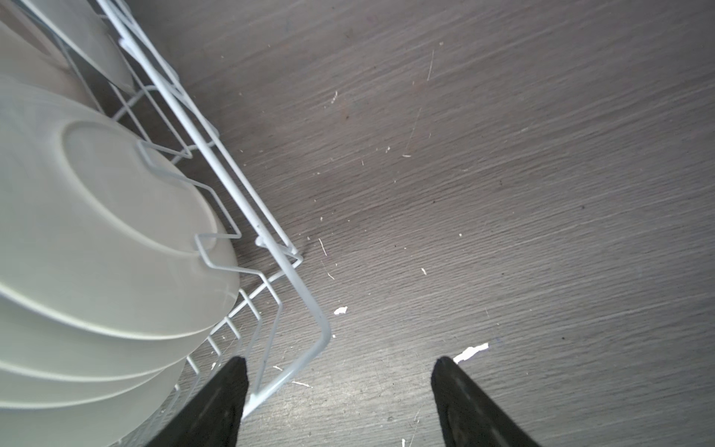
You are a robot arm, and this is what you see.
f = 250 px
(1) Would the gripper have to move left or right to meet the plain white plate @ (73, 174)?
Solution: left
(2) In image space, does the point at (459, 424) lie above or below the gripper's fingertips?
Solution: below
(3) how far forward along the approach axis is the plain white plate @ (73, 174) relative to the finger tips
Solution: about 5.8 centimetres
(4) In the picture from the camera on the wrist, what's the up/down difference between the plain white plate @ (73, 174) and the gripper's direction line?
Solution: up by 5.4 centimetres
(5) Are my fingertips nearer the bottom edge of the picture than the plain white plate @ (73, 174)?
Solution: yes
